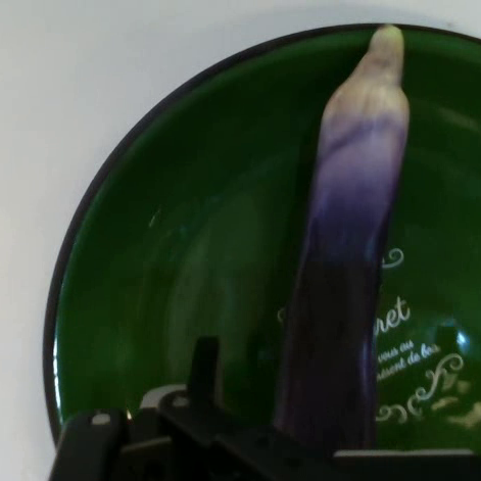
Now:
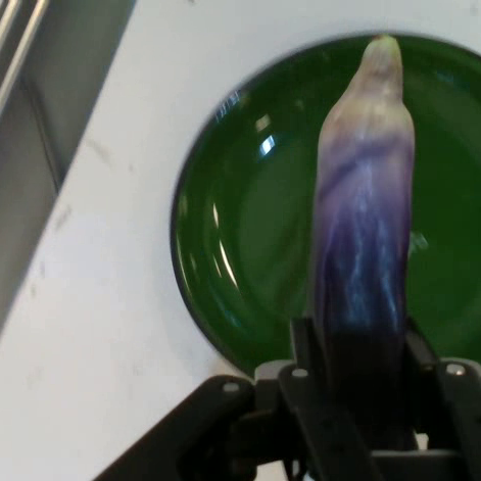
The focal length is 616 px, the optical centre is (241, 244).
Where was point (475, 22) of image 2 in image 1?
out of view
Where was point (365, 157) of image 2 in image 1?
moved
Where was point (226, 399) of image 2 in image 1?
on the gripper
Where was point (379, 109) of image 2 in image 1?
moved
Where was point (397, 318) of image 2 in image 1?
moved
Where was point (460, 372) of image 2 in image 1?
on the gripper
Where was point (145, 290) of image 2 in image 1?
[21, 470]
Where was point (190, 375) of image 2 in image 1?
out of view
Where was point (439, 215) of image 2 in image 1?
[471, 308]
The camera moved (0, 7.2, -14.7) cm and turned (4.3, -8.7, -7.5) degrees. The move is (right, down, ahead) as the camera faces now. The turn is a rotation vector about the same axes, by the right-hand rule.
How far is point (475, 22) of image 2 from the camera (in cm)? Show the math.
Same point in image 1: out of view, so can't triangulate
Depth ≈ 38.7 cm
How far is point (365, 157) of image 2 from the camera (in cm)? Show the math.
Same point in image 1: it moved, so can't triangulate
Depth ≈ 15.3 cm
